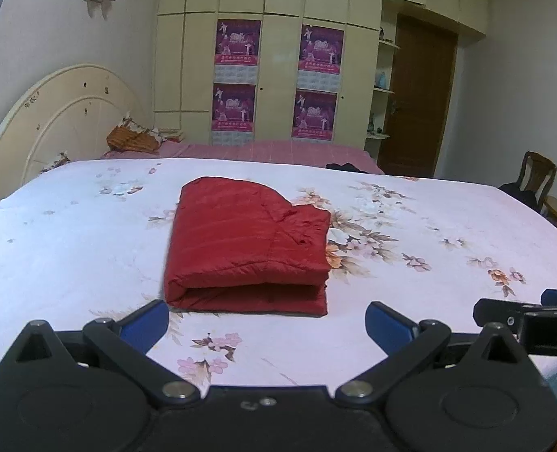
[INFO] sensor-to-surface at (275, 19) distance (centimetres): 231
[INFO] distance the surface at (259, 49) to the surface at (459, 59) (centimetres): 244
[INFO] the surface at (370, 285) depth from viewpoint (centimetres): 48
[INFO] straight-line distance the surface at (272, 175) to the surface at (370, 285) (centimetres): 52
[INFO] the surface at (459, 59) depth from viewpoint (centimetres): 285
[INFO] line length the surface at (291, 308) to the surface at (275, 19) (centimetres): 274
[INFO] the surface at (259, 49) or the surface at (272, 175) in front: surface at (272, 175)
[INFO] the surface at (291, 308) z-depth (centimetres): 38
